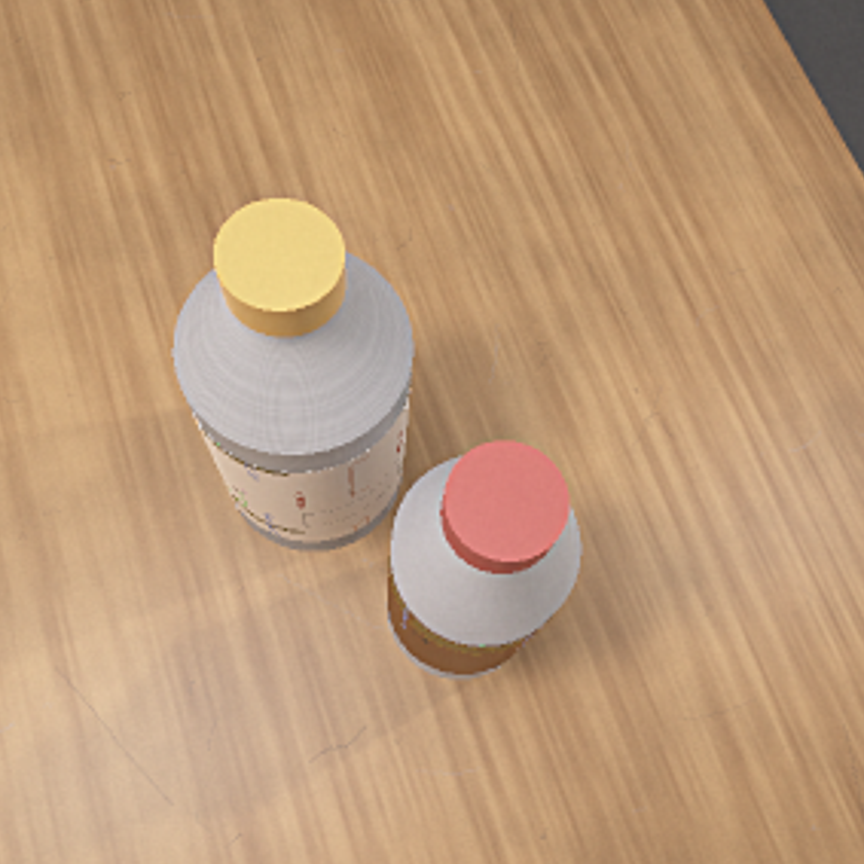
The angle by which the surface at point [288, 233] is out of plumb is 90 degrees.
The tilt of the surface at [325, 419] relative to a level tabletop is 56 degrees.
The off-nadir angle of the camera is 22 degrees.
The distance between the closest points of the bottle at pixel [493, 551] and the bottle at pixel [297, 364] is 0.6 inches.
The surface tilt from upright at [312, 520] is 0 degrees.
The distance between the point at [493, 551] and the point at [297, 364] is 2.7 inches.
